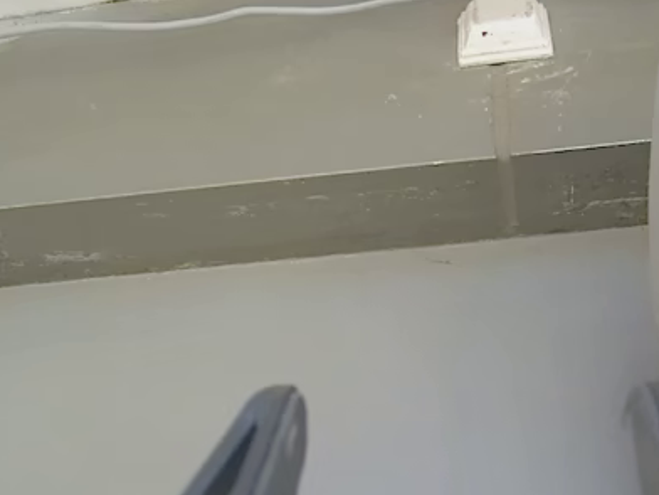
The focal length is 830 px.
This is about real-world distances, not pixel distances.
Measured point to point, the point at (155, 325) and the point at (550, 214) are 0.29 meters apart.
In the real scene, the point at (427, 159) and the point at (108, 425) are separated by 0.28 meters, point to point.
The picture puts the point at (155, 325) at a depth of 0.61 meters.
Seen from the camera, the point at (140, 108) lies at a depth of 0.70 meters.
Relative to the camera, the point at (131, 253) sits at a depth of 0.65 meters.
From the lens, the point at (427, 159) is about 0.57 meters away.
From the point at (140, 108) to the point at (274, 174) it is 0.17 meters.
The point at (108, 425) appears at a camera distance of 0.56 meters.
